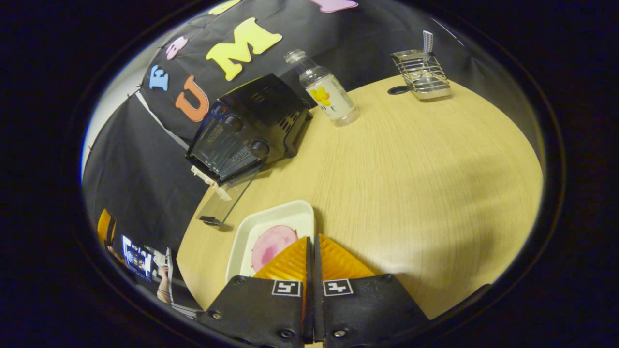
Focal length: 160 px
How far away does point column 242, row 241 sit from the point where this was shot? about 0.202 m
How far away does point column 266, row 162 sit from the point where this was shot? about 0.325 m
How far away does point column 342, row 196 sit from the point where this was shot? about 0.175 m
How far away does point column 412, row 151 sit from the point where this was shot? about 0.150 m
